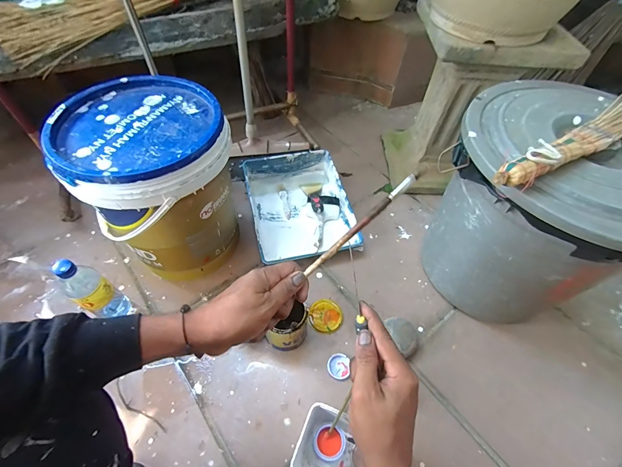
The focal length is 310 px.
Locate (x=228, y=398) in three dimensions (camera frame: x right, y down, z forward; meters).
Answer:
(-0.170, 0.341, 0.633)

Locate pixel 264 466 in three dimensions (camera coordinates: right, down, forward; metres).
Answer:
(-0.087, 0.433, 0.572)

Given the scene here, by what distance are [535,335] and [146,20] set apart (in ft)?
4.186

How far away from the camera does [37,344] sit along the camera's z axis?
0.834 ft

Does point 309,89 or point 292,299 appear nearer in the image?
point 292,299

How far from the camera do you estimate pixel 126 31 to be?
0.816m

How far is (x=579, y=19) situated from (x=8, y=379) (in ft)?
4.601

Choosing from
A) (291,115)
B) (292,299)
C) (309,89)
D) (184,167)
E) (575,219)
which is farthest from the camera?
(309,89)

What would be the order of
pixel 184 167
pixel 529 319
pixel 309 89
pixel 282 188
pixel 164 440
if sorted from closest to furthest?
pixel 184 167
pixel 164 440
pixel 529 319
pixel 282 188
pixel 309 89

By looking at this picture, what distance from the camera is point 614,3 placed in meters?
0.836

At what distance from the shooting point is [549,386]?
0.653 m

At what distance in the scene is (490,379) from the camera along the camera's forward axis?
0.661m

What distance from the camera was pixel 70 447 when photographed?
27.8 centimetres

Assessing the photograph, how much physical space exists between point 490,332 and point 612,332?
1.030ft

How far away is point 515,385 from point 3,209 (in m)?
1.384

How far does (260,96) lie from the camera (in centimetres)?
110.7

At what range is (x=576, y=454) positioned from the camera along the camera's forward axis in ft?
1.921

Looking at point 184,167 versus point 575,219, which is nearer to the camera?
point 575,219

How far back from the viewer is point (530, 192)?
0.461 metres

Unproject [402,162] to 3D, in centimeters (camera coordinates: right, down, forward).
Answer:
(29.9, -23.3, 100.6)

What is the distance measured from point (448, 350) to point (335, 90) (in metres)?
1.066

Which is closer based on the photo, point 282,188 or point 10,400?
point 10,400

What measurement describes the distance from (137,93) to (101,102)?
70 millimetres
